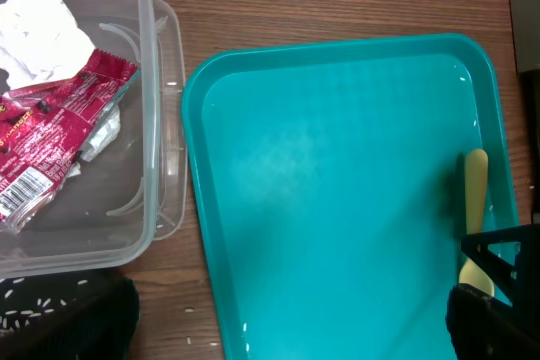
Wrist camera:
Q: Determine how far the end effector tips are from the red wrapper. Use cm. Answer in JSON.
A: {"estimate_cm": 20.5}
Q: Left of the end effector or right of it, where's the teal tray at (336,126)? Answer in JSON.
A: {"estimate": "right"}
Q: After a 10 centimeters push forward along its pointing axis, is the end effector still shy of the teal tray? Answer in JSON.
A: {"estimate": true}
